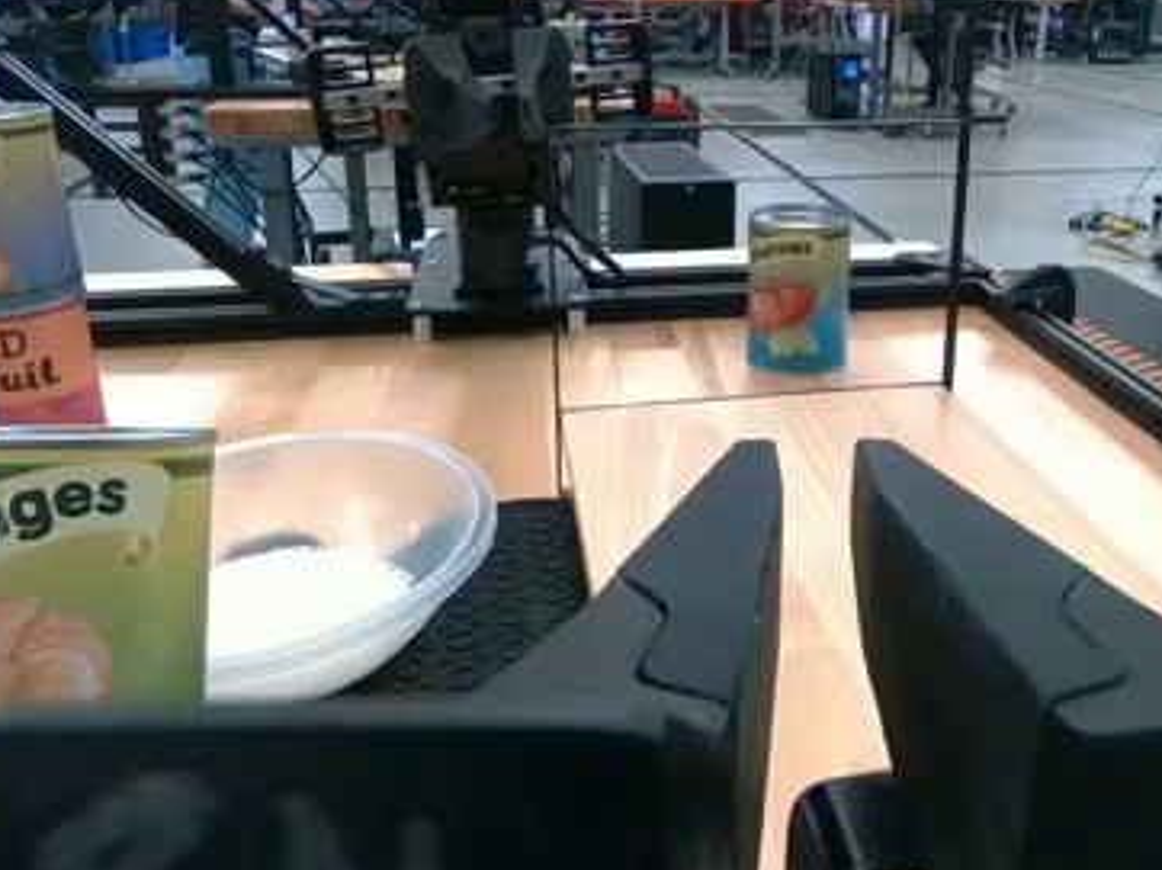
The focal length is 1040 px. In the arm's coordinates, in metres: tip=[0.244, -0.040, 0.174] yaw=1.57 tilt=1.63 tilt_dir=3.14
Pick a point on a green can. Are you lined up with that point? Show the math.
Green can: at (56, 515)
Going straight down, the gripper lands: below the image
Offset right in the image: about -0.159 m
Offset up in the image: about 0.110 m
Image right, in the arm's axes = (cos(yaw), sin(yaw)) = (cos(1.57), sin(1.57)) = (0.001, 1.000)
Image up, in the arm's axes = (-sin(yaw), cos(yaw)) = (-1.000, 0.001)
Move = offset right * image right + offset up * image up = -0.159 * (0.001, 1.000) + 0.110 * (-1.000, 0.001) = (-0.110, -0.159) m
Goal = tip + move = (0.244, -0.040) + (-0.110, -0.159) = (0.134, -0.199) m
Length of the move = sqrt((-0.110)^2 + (-0.159)^2) = 0.193 m
Lined up (within 0.02 m)? 0.193 >= 0.02, so no
